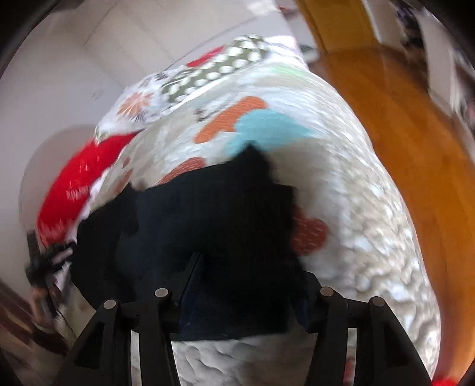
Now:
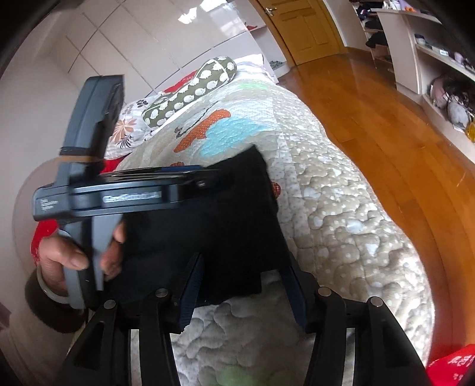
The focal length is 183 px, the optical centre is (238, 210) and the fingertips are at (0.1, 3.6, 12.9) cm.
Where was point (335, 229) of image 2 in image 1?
[380, 294]
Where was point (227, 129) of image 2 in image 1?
[264, 126]
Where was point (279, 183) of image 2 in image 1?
[328, 224]
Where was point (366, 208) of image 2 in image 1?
[411, 265]
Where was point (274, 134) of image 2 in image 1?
[323, 145]
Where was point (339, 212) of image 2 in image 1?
[387, 271]
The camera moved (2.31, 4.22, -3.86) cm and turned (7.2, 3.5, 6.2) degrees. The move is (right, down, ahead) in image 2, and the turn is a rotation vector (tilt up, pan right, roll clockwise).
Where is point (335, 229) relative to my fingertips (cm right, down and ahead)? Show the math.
Match in image 1: (380, 294)
Lens distortion: too large to triangulate
Depth ≈ 12.1 cm
Right of the camera ≈ 7.1 cm
Down from the camera ≈ 1.4 cm
From the fingertips = (right, down, depth) - fingertips = (7.1, 1.4, 12.1) - (0.1, 3.6, 12.9) = (7.0, -2.2, -0.8) cm
Would the fingertips close on that exact spot? no
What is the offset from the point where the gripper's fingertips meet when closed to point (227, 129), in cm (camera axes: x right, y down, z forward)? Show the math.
Match in image 1: (264, 126)
Lens distortion: small
Corrected for the turn = (264, 126) rotated by (-7.2, -3.5, -6.2) degrees = (244, 151)
Disparity in y = 151 - 129 = 22 px
Pixels from centre = 151 - 210 = -59 px
Depth = (focal length · move down - pixels from centre · move ahead) / disparity = (183 · 4.22 - (-59) · (-3.86)) / 22 = (772.26 - 227.74) / 22 = 544.52 / 22 = 24.8 cm
Right of the camera ≈ -1.6 cm
Down from the camera ≈ -11.7 cm
From the fingertips = (right, down, depth) - fingertips = (-1.6, -11.7, 24.8) - (0.1, 3.6, 12.9) = (-1.7, -15.3, 11.9) cm
Would the fingertips close on that exact spot? no
